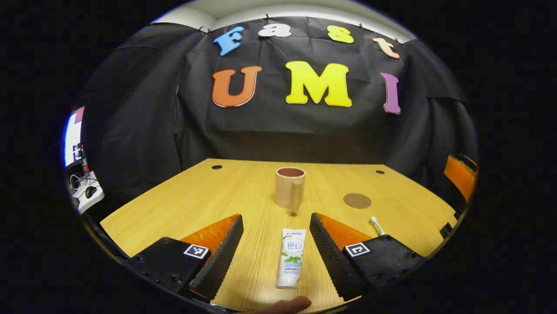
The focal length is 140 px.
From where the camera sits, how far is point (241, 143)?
71.2 centimetres

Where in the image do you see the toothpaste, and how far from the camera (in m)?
[291,264], 0.149 m

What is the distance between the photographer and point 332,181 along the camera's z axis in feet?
1.57

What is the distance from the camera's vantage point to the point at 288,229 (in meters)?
0.23

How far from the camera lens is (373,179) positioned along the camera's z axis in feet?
1.57

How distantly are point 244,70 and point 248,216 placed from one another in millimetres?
793

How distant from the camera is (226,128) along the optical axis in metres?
0.69

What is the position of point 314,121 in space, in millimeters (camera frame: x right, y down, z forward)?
(185, -211, 646)

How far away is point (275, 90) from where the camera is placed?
63.0 cm

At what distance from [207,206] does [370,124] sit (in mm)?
829

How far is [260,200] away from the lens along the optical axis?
0.35 meters

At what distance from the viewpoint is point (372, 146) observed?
25.49 inches

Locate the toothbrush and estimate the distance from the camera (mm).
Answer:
(375, 223), 220 mm

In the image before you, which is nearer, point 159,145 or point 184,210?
point 184,210

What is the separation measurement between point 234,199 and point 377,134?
2.562 feet

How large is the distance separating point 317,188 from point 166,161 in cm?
80.1

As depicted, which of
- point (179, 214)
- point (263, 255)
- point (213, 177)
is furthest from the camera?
point (213, 177)

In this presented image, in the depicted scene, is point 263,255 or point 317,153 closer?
point 263,255

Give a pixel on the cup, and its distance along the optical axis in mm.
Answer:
(290,187), 297 mm

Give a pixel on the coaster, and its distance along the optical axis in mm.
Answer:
(357, 200), 336 mm

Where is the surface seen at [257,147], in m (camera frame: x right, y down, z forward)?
(-0.100, -0.073, 0.711)

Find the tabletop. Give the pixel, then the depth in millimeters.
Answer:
[195, 200], 314 millimeters
